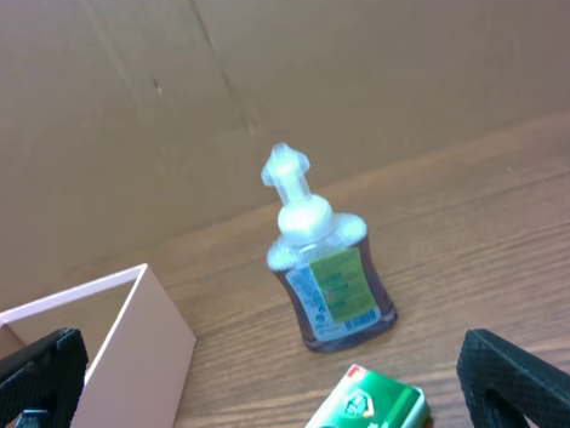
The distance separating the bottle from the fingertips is 20.0 cm.
